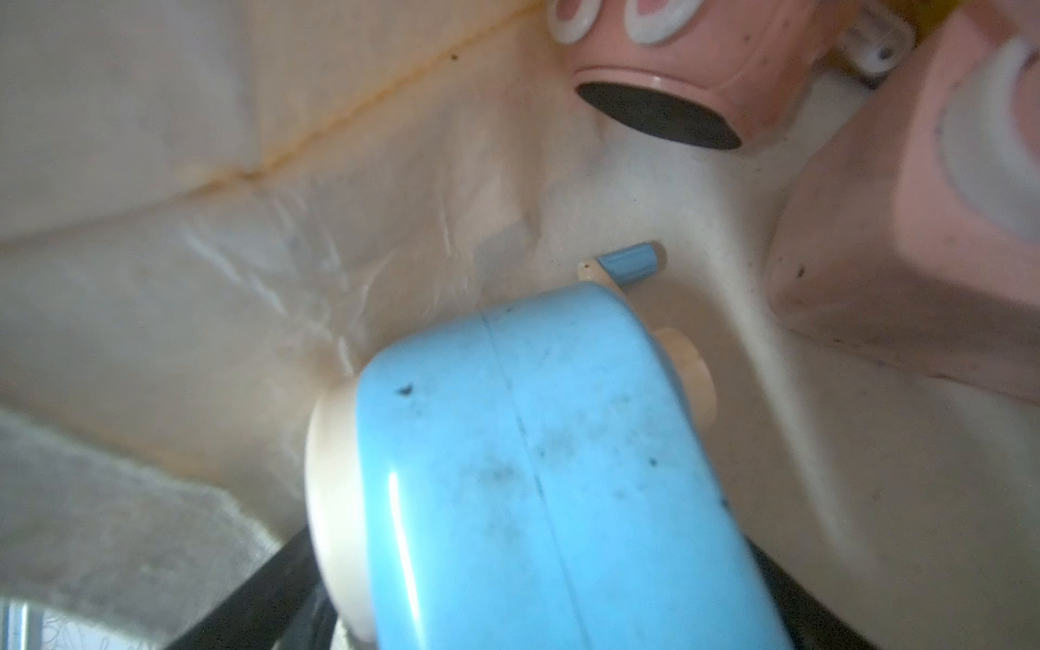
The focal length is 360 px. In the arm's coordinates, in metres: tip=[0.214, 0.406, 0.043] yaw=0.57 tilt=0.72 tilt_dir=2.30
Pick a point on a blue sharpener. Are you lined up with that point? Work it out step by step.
Blue sharpener: at (551, 478)
Spot straight below the gripper: (516, 527)
Gap right in the image ≈ 0.011 m
Gap up in the image ≈ 0.018 m
Image right, in the arm's axes = (cos(yaw), sin(yaw)) = (cos(0.57), sin(0.57)) = (0.842, 0.540)
Image up, in the arm's axes = (-sin(yaw), cos(yaw)) = (-0.540, 0.842)
Move = gap right × image right + gap up × image up = 0.011 × (0.842, 0.540) + 0.018 × (-0.540, 0.842) = (0.000, 0.021) m
New position = tip + move = (0.214, 0.406) + (0.000, 0.021) = (0.214, 0.427) m
Distance to move = √(0.000² + 0.021²) = 0.021 m
Lined up (within 0.02 m)? 0.021 ≥ 0.02, so no
